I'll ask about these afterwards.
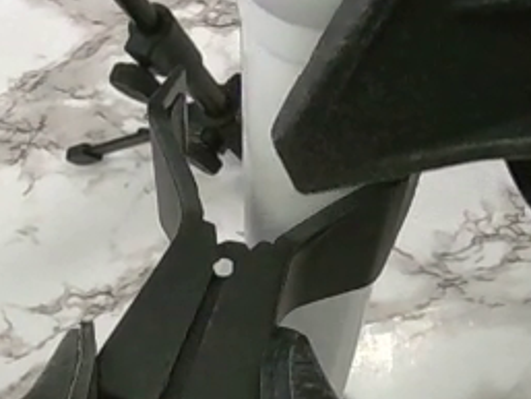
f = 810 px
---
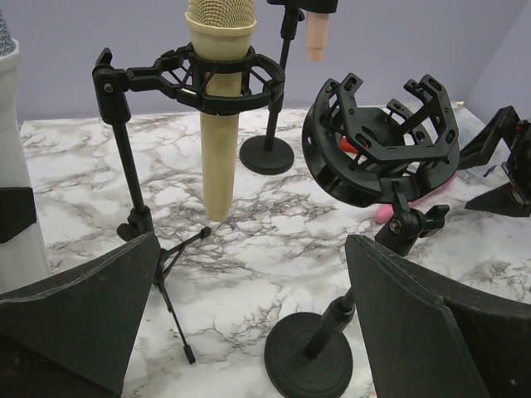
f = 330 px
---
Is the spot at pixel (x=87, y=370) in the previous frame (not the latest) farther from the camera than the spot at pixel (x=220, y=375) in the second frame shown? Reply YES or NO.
NO
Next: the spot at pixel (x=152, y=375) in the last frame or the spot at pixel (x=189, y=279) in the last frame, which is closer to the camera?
the spot at pixel (x=152, y=375) in the last frame
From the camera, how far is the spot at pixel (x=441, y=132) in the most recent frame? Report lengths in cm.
21.0 cm
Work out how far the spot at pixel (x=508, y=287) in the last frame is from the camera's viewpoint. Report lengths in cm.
51.5 cm
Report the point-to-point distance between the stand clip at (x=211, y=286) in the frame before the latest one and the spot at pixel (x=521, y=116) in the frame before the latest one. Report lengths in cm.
6.3 cm
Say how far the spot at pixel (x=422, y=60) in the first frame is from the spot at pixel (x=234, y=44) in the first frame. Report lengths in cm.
39.8 cm
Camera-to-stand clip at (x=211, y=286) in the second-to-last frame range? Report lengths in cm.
14.8 cm
